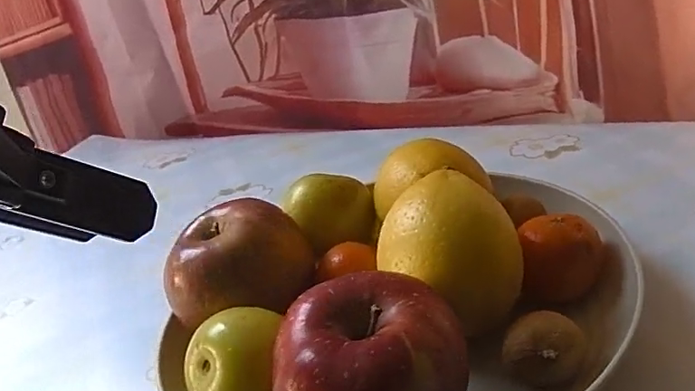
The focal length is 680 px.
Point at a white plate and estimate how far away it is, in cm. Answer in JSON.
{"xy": [606, 315], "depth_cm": 24.7}
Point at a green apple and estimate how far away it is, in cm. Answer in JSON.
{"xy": [229, 351], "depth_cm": 23.7}
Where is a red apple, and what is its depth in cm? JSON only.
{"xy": [370, 351], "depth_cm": 19.1}
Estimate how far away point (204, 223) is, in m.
0.29
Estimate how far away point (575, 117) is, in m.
0.55
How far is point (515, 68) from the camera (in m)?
0.55
